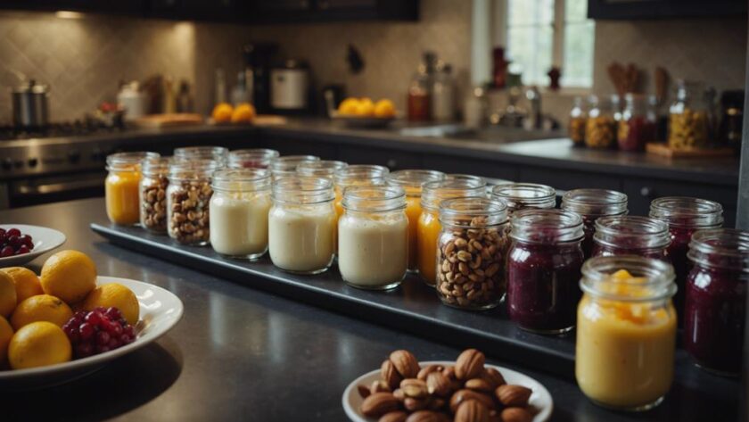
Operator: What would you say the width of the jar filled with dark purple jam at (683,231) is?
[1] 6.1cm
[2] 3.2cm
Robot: [1]
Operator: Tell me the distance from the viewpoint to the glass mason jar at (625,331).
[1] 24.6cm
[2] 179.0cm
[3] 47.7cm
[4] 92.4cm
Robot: [4]
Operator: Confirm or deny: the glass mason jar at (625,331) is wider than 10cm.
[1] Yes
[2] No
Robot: [2]
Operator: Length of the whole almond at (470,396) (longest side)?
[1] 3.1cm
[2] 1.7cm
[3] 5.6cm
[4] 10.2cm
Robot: [1]
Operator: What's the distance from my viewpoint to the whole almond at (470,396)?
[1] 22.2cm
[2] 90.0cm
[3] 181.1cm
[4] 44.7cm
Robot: [2]
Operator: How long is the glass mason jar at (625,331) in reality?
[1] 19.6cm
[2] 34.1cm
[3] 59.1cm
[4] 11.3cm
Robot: [4]
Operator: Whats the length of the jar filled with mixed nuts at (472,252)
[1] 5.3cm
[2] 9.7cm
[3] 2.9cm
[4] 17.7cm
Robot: [2]
